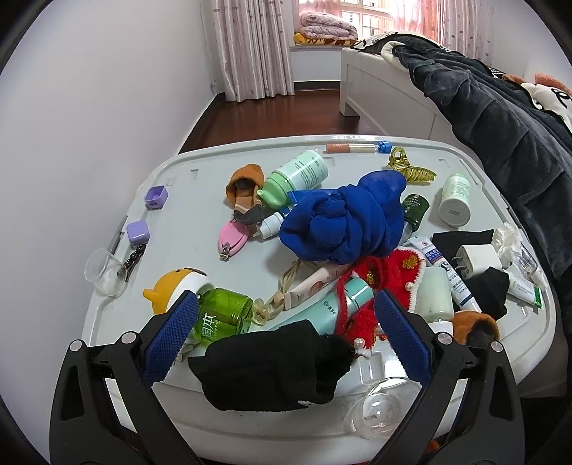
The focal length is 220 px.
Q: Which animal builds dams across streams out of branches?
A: The beaver
Q: Could you check which is nearer to the camera, pixel (316, 342) or pixel (399, 343)?
A: Pixel (399, 343)
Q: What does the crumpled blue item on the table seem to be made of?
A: It looks like it's made of soft fabric.
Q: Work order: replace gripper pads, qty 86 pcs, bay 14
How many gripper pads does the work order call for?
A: It calls for 86 pcs.
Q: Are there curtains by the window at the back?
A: Yes, there are curtains hanging beside the window.
Q: Is pixel (161, 176) less than 47 cm from the camera? Return a boolean.
A: True
Q: quick check: the blue cloth at (343, 222) or the black sock at (271, 364) closer to cam?
A: The black sock
Q: Who's farther from the camera here, pixel (125, 120) or pixel (344, 55)?
A: Pixel (344, 55)
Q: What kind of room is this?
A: A bedroom
